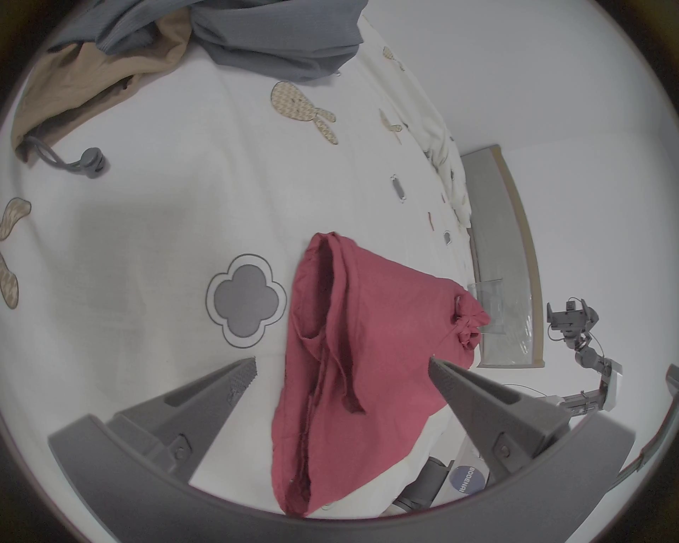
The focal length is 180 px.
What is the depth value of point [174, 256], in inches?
The distance from the camera to point [174, 256] comes out to 2.6 inches.
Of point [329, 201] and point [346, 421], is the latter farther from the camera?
no
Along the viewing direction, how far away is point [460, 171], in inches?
The photo places point [460, 171] at a depth of 29.6 inches.
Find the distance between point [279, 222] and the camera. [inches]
The distance between the lens and point [279, 222] is 4.3 inches.
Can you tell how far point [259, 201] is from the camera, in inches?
The z-distance from the camera to point [259, 201] is 4.0 inches.
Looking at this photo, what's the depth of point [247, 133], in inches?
The depth of point [247, 133] is 3.9 inches.
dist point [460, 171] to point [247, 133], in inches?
The segment joining point [460, 171] and point [247, 133] has a length of 40.5 inches.
